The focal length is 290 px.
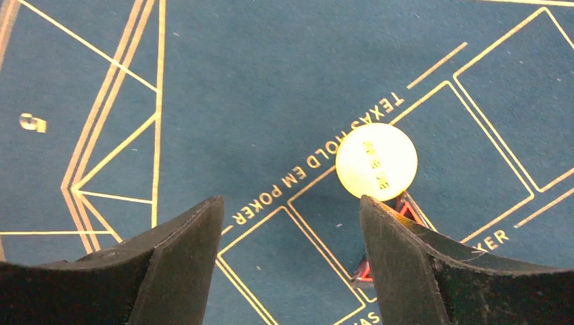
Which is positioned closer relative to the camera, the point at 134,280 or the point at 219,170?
the point at 134,280

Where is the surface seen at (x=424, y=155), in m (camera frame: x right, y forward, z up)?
(0.081, 0.180, 0.007)

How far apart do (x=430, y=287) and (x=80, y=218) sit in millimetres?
231

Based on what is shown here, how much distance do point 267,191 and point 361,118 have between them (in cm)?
7.5

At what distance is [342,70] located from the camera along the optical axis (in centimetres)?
17.7

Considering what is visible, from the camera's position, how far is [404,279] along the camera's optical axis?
0.297 feet

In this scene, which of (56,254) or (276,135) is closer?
(276,135)

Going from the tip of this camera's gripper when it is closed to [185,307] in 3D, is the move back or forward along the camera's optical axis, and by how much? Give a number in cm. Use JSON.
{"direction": "back", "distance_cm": 5.2}

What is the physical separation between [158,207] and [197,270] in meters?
0.110

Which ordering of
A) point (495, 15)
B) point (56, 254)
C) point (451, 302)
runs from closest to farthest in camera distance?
point (451, 302), point (495, 15), point (56, 254)

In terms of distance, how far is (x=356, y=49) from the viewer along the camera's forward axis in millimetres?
175

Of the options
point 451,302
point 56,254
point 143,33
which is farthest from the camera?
point 56,254

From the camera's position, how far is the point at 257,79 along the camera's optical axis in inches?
7.18

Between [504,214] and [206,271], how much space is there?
0.177 m

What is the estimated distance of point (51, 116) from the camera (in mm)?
199

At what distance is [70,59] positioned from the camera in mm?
192

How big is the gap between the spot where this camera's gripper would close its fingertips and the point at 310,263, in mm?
64

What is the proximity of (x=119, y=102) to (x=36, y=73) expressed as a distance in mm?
61

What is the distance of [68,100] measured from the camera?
0.645ft

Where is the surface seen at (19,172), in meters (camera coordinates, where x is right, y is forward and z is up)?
(-0.196, 0.209, -0.005)

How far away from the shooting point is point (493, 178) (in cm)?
17.8

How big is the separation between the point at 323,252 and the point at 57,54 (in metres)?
0.221

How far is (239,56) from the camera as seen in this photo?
181 mm

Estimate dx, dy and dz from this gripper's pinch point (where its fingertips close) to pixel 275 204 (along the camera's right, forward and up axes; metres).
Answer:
(-0.009, 0.045, 0.001)

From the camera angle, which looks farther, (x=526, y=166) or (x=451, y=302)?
(x=526, y=166)

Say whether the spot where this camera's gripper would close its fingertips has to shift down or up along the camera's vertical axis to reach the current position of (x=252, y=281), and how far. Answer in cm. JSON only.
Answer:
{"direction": "down", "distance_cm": 5.3}

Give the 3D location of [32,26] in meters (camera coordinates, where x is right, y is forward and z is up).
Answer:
(-0.171, 0.191, 0.092)
